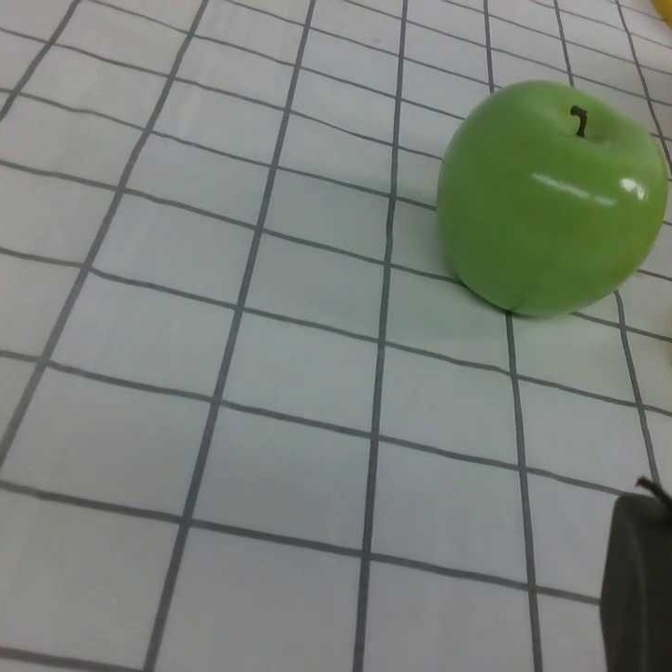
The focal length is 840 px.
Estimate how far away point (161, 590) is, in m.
0.20
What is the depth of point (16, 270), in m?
0.25
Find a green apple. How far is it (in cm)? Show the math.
Location: (551, 180)
Opposite edges: (491, 302), (601, 103)
Size in pixels = √((601 − 491)² + (302 − 103)²) = 227 px
Actual size ≈ 7.7 cm
Distance from the camera = focal length × actual size / size in pixels = 840 × 7.7 / 227 = 28.5 cm
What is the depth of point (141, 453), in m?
0.22
